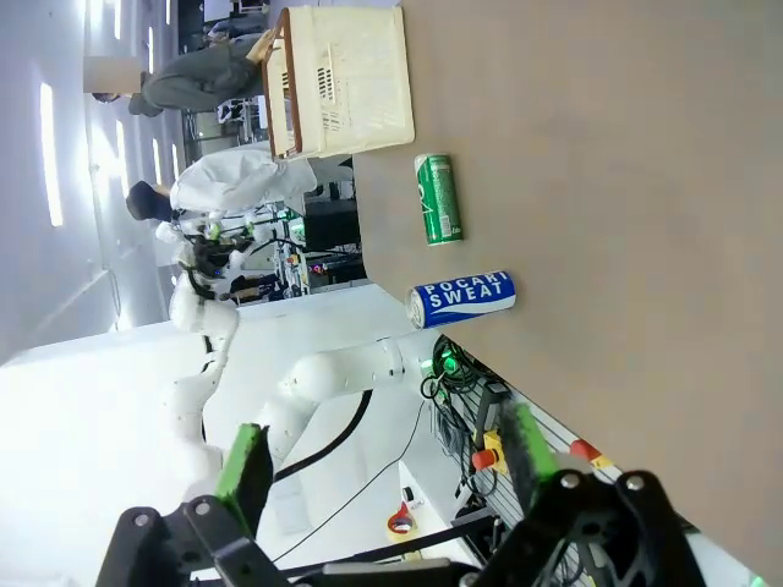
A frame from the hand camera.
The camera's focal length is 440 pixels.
Verify: width of the green can seen at <439, 199> > 110 millimeters?
A) No
B) Yes

A

Depth of the basket seen at <349, 80> from the viewer?
A) 320 millimeters
B) 645 millimeters
C) 1300 millimeters
D) 2618 millimeters

B

Does the blue can seen at <464, 297> surpass 70 millimeters in width?
A) Yes
B) No

B

